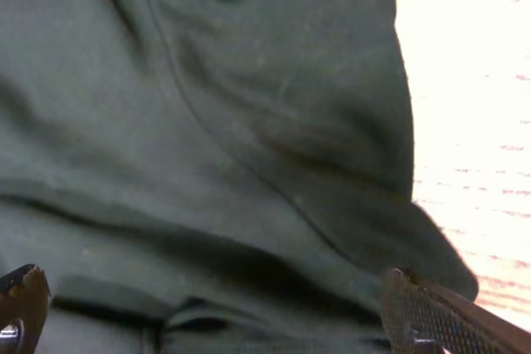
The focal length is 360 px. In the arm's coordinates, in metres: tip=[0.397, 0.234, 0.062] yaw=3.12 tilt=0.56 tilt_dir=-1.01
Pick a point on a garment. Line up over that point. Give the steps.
Garment: at (142, 139)
Where the gripper would land: (264, 236)
Gap right in the image ~ -0.063 m
Gap up in the image ~ 0.045 m
Image right, in the arm's axes = (cos(yaw), sin(yaw)) = (cos(3.12), sin(3.12)) = (-1.000, 0.022)
Image up, in the arm's axes = (-sin(yaw), cos(yaw)) = (-0.022, -1.000)
Move = gap right * image right + gap up * image up = -0.063 * (-1.000, 0.022) + 0.045 * (-0.022, -1.000) = (0.062, -0.046) m
New position = tip + move = (0.397, 0.234) + (0.062, -0.046) = (0.459, 0.188) m
Length of the move = sqrt(0.062**2 + (-0.046)**2) = 0.077 m
Lined up before the move (within 0.02 m)? 0.077 >= 0.02, so no
